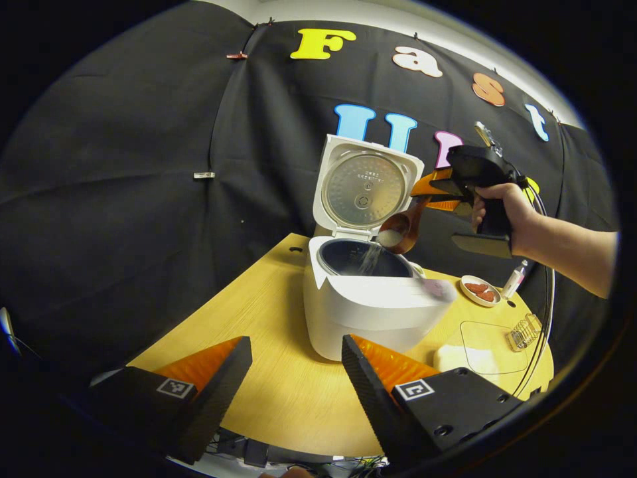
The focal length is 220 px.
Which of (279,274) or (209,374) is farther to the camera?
(279,274)

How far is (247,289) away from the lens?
48.5cm

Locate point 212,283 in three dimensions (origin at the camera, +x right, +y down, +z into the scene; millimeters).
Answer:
(-549, 261, 980)

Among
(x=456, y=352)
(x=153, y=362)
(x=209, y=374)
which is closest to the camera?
(x=209, y=374)

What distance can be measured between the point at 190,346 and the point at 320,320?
23.6cm

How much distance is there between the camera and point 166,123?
486mm

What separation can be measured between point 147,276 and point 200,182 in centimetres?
48.8

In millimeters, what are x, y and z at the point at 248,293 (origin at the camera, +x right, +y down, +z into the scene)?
(-166, 148, 475)

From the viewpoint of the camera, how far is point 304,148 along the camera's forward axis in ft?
2.619

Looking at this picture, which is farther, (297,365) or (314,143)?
(314,143)

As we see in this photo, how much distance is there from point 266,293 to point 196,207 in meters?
0.575

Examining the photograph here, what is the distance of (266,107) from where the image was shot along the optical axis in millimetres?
717

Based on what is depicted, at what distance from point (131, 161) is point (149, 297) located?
0.595 meters

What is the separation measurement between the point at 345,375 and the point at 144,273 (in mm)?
767

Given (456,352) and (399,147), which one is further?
(399,147)

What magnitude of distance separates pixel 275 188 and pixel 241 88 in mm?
573

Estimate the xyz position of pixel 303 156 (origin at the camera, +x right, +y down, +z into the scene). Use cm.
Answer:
(-5.4, -38.6, 81.1)

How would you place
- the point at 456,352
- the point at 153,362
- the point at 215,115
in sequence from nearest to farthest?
the point at 153,362
the point at 456,352
the point at 215,115

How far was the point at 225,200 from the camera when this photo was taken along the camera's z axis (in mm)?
863

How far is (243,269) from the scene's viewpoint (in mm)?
1006

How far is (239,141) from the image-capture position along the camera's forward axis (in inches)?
30.65

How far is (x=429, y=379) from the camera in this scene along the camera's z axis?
0.223ft

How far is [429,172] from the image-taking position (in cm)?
73.9
